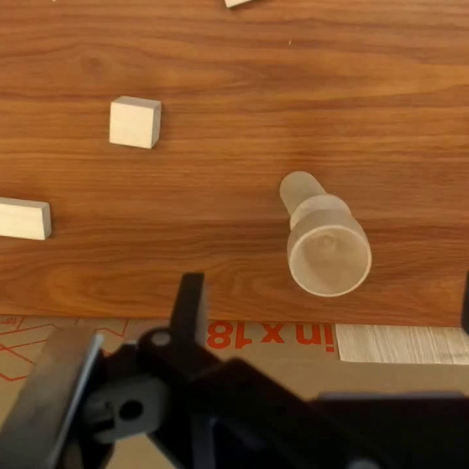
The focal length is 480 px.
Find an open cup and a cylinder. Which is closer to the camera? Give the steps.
Open cup: pixel (329, 261), depth ~ 28.6 cm
Cylinder: pixel (299, 187), depth ~ 35.0 cm
Comparison: 28.6 < 35.0
Answer: open cup
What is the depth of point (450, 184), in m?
0.377
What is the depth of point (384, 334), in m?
0.440
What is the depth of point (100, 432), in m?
0.109
